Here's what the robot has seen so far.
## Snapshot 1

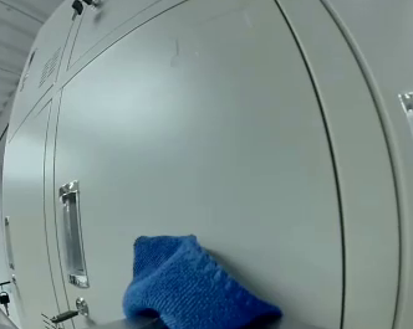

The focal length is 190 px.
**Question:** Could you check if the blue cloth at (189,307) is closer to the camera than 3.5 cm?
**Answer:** No

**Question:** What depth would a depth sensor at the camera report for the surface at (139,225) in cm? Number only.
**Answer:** 12.5

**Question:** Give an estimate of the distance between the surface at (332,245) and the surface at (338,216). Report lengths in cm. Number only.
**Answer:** 1.5

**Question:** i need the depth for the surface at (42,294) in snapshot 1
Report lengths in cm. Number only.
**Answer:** 17.1

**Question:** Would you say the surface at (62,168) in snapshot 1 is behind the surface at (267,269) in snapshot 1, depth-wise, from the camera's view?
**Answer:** Yes

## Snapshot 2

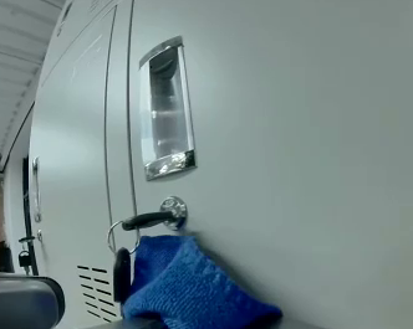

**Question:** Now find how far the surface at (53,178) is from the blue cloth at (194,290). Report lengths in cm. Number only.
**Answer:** 25.5

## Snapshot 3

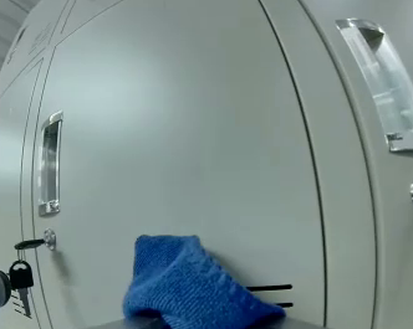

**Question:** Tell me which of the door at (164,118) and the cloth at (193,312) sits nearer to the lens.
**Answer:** cloth

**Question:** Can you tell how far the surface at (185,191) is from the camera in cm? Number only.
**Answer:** 11.5

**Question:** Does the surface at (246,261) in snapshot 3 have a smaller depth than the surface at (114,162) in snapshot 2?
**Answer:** Yes

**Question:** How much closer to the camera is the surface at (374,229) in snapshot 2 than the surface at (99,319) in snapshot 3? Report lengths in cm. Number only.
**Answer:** 4.3

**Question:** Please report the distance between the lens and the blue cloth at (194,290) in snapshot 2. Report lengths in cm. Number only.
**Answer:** 6.4

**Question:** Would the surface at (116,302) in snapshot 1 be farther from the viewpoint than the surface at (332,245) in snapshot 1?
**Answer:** Yes

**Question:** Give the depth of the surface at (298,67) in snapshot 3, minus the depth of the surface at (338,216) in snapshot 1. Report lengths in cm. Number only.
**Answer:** 3.7

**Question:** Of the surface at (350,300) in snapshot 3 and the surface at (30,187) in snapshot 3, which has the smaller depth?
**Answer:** surface at (350,300) in snapshot 3

